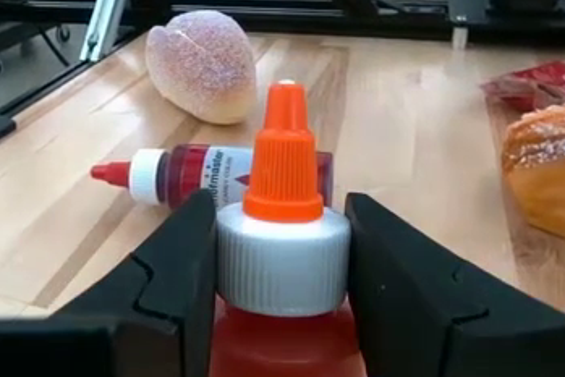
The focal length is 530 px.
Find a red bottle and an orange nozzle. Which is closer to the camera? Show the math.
Red bottle: at (162, 173), depth ≈ 25.0 cm
Orange nozzle: at (282, 196), depth ≈ 9.3 cm
Compare the depths: 9.3 < 25.0
Closer: orange nozzle
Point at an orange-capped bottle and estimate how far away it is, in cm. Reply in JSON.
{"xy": [285, 348], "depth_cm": 8.7}
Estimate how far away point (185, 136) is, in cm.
33.7
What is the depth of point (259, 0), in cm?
57.2
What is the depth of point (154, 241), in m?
0.08
